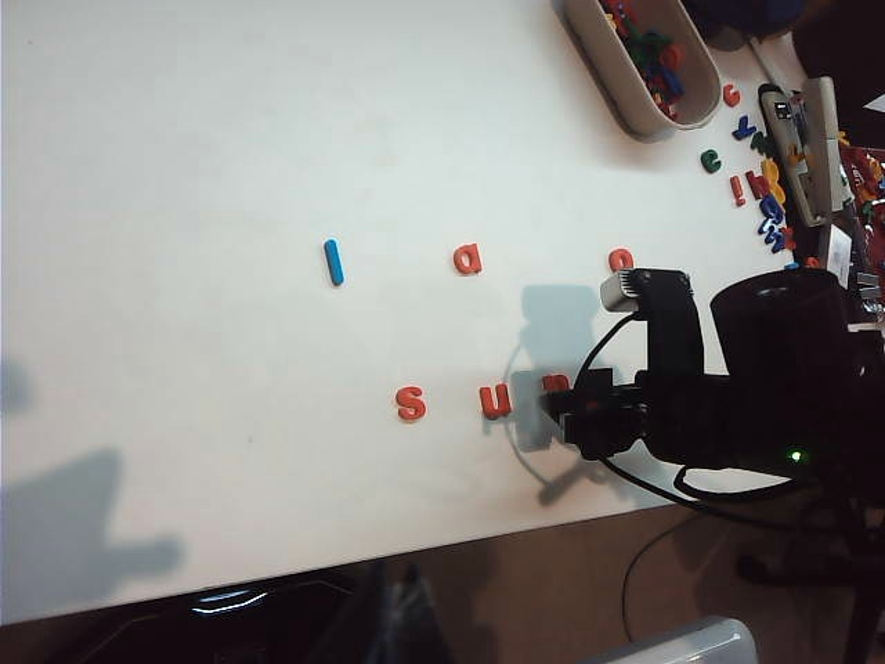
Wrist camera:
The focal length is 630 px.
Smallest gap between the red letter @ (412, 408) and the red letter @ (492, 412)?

48 mm

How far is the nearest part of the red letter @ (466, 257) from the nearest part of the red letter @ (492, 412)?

89 mm

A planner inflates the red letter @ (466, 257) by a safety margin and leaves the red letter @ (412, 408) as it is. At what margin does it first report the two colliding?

99 mm

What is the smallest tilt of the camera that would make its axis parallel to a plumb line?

29 deg

